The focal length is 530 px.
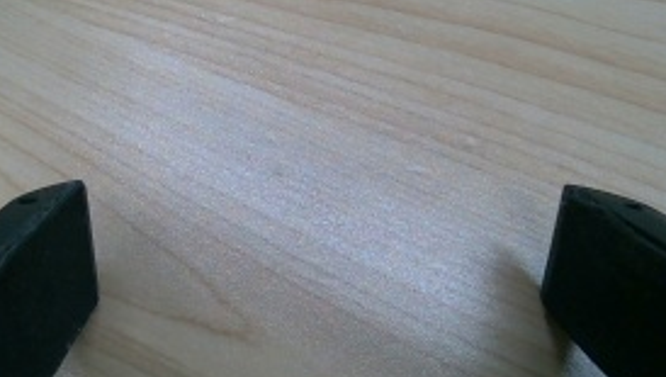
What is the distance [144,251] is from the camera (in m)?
0.109

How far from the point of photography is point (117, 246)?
0.359 ft

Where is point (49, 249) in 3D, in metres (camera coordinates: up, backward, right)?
(-0.009, -0.073, -0.041)

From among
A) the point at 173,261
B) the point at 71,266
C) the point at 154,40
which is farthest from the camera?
the point at 154,40

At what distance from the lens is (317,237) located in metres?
0.113

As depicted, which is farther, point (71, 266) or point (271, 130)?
point (271, 130)

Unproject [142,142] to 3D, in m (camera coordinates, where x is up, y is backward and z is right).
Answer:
(0.011, -0.120, -0.045)

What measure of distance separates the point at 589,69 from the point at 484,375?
0.079 m

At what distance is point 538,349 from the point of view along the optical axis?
10.6 cm

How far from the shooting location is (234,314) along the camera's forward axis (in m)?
0.104

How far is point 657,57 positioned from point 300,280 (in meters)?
0.104

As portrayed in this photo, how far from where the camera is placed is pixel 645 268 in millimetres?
73

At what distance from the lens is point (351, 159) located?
0.397ft

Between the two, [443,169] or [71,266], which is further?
[443,169]

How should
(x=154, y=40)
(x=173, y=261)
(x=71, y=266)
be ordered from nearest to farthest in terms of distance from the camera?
(x=71, y=266) → (x=173, y=261) → (x=154, y=40)

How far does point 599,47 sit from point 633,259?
81 millimetres

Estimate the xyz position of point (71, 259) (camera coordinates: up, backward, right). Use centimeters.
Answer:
(-1.1, -8.0, -4.1)

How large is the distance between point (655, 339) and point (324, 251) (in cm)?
5.8

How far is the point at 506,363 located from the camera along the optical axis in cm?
10.4

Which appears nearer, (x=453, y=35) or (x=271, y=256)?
(x=271, y=256)

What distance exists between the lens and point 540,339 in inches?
4.20

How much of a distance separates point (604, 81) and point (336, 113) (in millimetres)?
64

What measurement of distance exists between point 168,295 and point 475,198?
6.8 centimetres
